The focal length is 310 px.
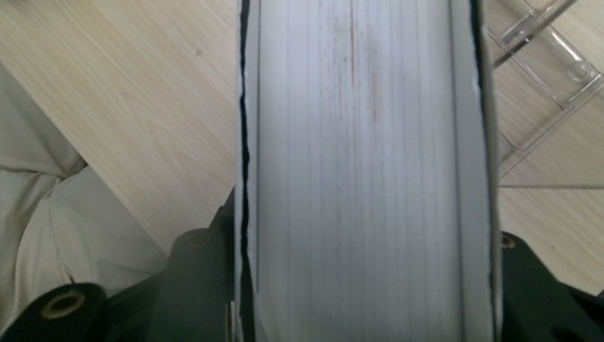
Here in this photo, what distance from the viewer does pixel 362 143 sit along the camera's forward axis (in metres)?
0.06

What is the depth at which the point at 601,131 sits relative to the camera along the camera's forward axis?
0.866 feet

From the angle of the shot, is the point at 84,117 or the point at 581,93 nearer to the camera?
the point at 581,93

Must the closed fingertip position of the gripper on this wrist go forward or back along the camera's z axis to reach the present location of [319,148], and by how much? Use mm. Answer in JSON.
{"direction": "back", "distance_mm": 49}

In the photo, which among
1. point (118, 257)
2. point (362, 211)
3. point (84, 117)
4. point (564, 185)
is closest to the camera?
point (362, 211)

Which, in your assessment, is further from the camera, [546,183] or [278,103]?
[546,183]

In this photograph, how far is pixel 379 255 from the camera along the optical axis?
62 mm

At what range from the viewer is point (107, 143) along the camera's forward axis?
296 millimetres

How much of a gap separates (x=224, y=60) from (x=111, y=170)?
0.491 feet

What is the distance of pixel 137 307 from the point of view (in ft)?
0.21

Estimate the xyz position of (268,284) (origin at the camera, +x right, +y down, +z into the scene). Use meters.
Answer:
(-0.007, 0.024, 0.064)

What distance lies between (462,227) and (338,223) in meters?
0.02

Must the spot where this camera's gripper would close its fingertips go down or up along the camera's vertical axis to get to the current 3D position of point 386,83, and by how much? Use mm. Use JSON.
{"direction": "up", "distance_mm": 24}

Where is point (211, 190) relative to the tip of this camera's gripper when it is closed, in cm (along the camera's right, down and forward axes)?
(-9.2, 1.2, 17.3)

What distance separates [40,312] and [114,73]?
0.30 metres

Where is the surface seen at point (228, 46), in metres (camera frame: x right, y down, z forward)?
(-0.069, -0.118, 0.293)

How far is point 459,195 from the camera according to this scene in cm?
6.1

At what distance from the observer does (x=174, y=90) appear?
295 millimetres

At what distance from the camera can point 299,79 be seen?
0.07 meters

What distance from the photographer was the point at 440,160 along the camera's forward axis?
6.1 cm

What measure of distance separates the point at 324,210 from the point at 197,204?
0.24 metres

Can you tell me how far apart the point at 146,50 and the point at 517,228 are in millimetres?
379

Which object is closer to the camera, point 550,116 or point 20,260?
point 550,116

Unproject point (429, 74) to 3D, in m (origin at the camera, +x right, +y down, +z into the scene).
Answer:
(0.026, -0.019, 0.062)

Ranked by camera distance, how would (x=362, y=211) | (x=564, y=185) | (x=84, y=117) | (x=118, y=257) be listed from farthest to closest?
(x=118, y=257)
(x=84, y=117)
(x=564, y=185)
(x=362, y=211)

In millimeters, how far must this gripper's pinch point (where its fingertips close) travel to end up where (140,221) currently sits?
240

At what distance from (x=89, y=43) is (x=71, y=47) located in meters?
0.02
